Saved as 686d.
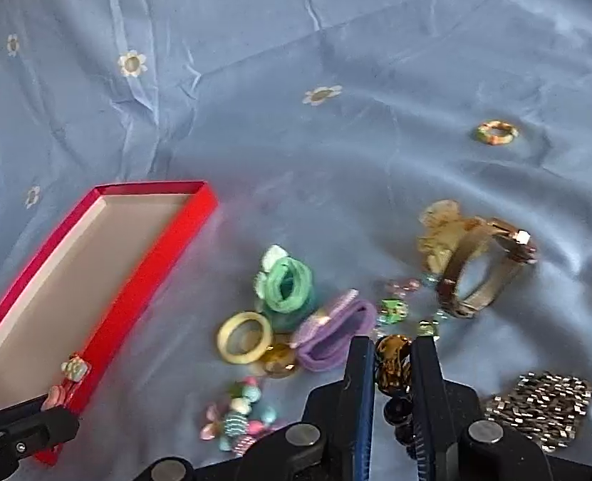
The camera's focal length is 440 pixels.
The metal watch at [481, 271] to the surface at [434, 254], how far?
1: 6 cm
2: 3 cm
2: 3 cm
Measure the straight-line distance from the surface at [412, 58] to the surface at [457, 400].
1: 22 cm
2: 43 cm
2: 43 cm
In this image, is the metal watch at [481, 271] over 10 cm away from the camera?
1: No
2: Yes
2: Yes
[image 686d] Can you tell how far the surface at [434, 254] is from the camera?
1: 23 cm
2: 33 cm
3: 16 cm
1: 23 cm
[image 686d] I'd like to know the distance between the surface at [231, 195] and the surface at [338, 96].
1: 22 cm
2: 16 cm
2: 16 cm
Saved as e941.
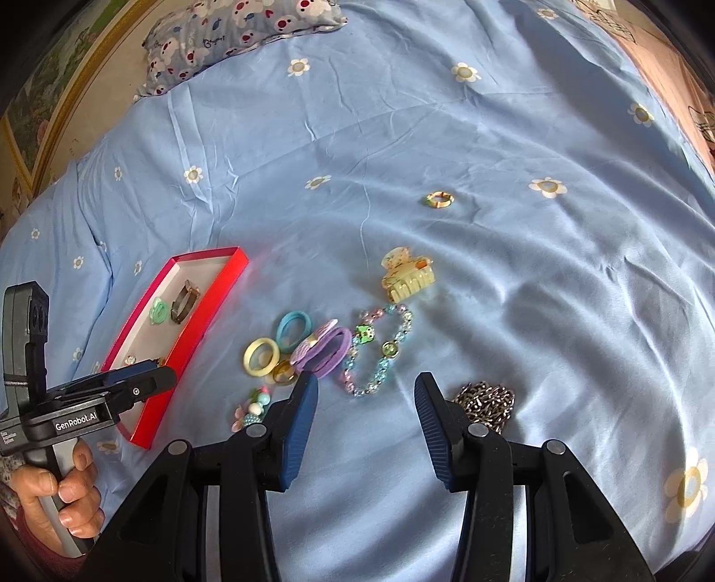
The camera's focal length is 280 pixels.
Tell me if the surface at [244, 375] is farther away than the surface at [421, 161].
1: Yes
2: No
2: No
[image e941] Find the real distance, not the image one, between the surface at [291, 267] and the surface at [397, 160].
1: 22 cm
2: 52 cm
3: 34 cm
1: 22 cm
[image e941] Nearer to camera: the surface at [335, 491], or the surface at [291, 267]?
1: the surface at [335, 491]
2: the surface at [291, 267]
1: the surface at [335, 491]
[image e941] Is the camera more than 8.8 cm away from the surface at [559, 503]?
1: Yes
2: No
2: No
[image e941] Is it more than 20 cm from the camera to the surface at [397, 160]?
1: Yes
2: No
1: Yes
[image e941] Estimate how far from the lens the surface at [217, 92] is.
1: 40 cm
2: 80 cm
1: 40 cm
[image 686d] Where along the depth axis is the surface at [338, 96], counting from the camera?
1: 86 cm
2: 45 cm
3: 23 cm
2: 45 cm
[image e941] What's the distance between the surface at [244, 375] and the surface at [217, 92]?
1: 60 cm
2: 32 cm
1: 60 cm
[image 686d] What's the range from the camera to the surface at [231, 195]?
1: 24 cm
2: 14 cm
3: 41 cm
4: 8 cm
3: 41 cm
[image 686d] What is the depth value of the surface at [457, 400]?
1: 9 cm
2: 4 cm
1: 9 cm
